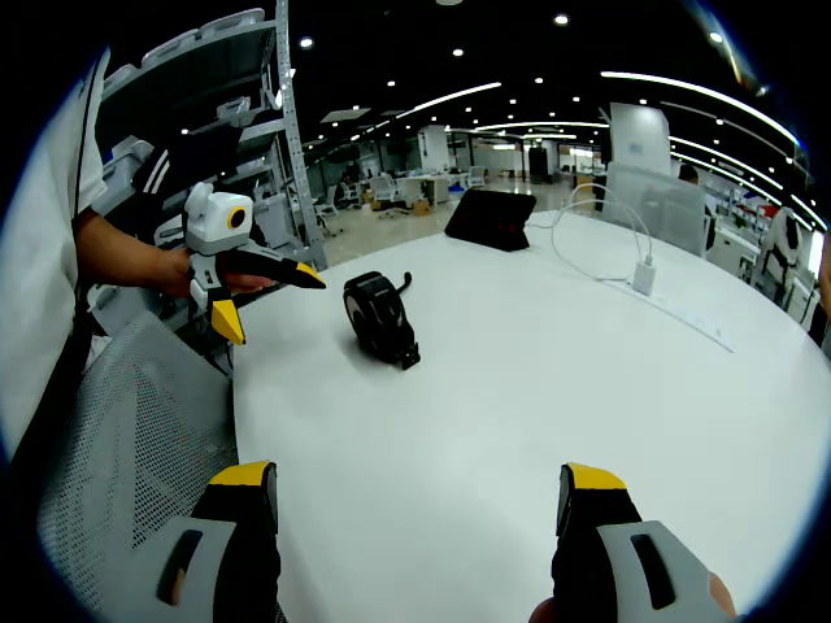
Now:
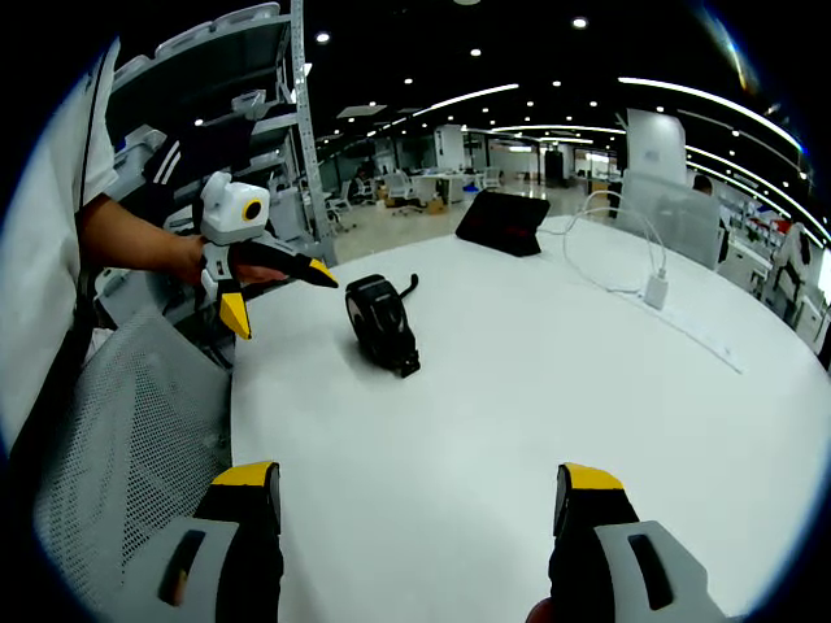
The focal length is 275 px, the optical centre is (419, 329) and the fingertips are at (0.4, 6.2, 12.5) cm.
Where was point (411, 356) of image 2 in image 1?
[411, 349]
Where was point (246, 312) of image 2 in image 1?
[238, 318]
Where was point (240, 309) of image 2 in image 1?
[233, 316]
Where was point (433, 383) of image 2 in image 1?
[433, 374]
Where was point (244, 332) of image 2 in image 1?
[238, 338]
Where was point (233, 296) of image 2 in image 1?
[224, 303]
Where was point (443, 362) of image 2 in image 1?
[441, 354]
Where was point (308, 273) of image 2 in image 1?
[297, 278]
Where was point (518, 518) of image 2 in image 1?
[520, 515]
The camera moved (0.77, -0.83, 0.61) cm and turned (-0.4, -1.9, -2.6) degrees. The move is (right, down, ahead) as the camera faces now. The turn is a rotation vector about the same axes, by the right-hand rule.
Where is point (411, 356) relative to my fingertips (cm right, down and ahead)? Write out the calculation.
Match in image 1: (411, 349)
Lens distortion: small
With the camera's turn undone = (411, 349) rotated by (0.4, 1.9, 2.6) degrees = (419, 347)
Disparity in y = 347 − 356 = -9 px, too small to triangulate
Depth ≈ 28.0 cm
Right of the camera = (x − centre x) × depth ÷ focal length = (411 − 419) × 28.0 ÷ 275 = -0.8 cm
Down from the camera = (y − centre y) × depth ÷ focal length = (356 − 329) × 28.0 ÷ 275 = 2.7 cm
Offset = (right, down, depth) − fingertips = (-0.8, 2.7, 28.0) − (0.4, 6.2, 12.5) = (-1.2, -3.5, 15.5) cm
If I closed now, would that point be between the fingertips? no
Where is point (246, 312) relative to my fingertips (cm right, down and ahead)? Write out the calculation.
Match in image 1: (238, 318)
Lens distortion: too large to triangulate
Depth ≈ 22.7 cm
Right of the camera ≈ -16.7 cm
Down from the camera ≈ -1.7 cm
Offset = (right, down, depth) − fingertips = (-16.7, -1.7, 22.7) − (0.4, 6.2, 12.5) = (-17.1, -7.9, 10.2) cm
If I closed now, would that point be between the fingertips? no
